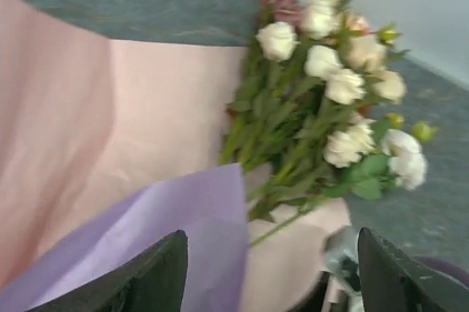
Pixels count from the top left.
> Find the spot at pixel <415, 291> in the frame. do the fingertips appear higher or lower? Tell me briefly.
In the frame, the fingertips appear higher than the spot at pixel <415, 291>.
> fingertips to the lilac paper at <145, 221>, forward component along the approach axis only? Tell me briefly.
15.9 centimeters ahead.
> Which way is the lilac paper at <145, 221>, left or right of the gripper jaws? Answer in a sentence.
I'm going with left.
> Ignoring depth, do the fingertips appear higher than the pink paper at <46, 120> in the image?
No.
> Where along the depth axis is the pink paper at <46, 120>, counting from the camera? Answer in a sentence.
It's 45.9 centimeters away.
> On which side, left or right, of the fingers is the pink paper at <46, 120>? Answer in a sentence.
That's left.
